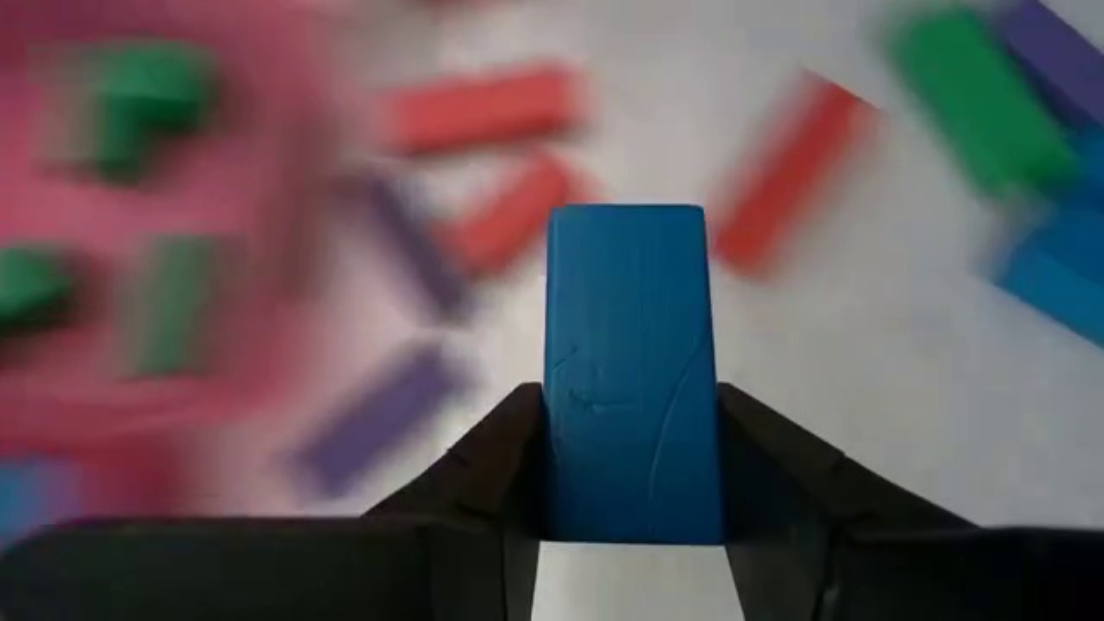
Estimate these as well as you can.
Where would you grab the pink tray at pixel <238, 178>, its right or left side, to pull it out toward the nearest side edge of the image?
=> left
If someone pokes the left side of the purple block at pixel <404, 397> from the camera's perspective, does it slide closer or farther with respect to the red block at pixel <777, 197>?
=> closer
If this image were mirrored top-to-bottom, would the red block at pixel <777, 197> then be to the left or right of the purple block at pixel <404, 397>?
=> right
